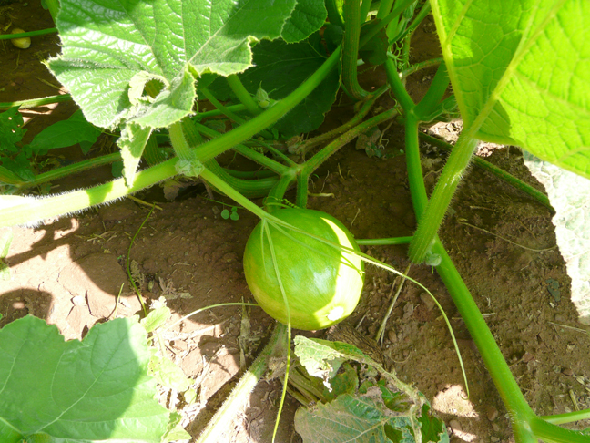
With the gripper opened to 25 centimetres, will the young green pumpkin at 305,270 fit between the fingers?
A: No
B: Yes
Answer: B
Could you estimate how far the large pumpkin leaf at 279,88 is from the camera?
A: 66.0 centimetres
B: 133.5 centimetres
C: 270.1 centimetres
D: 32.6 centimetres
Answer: A
